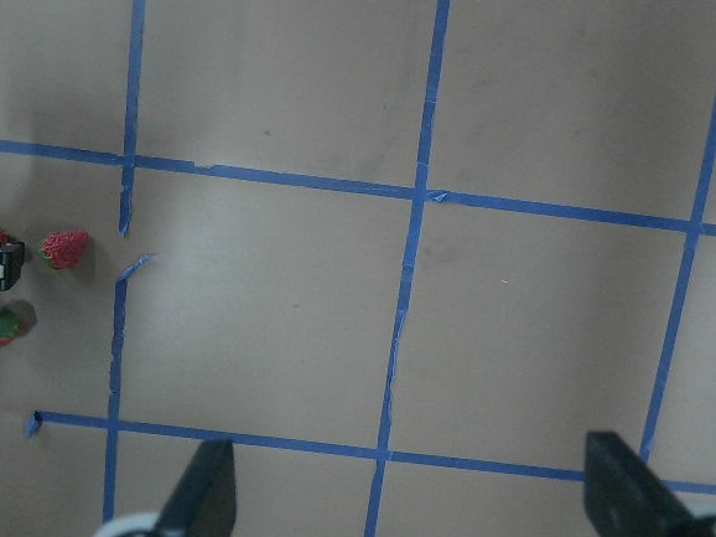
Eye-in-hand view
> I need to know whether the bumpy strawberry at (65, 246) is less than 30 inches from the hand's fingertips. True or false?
True.
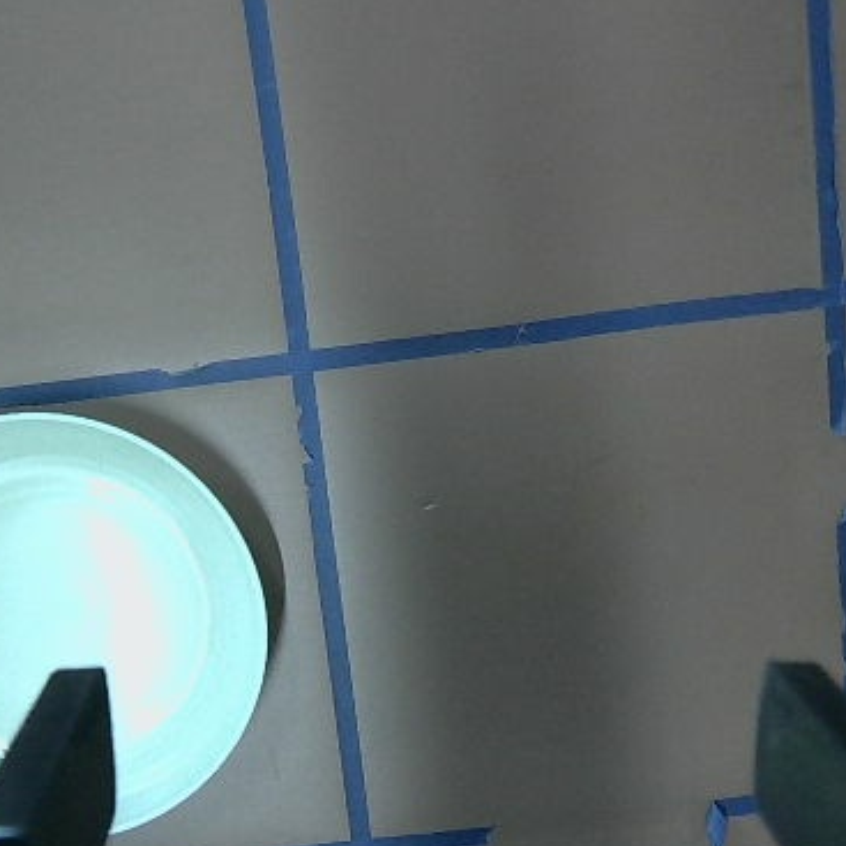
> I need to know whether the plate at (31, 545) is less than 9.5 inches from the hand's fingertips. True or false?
False.
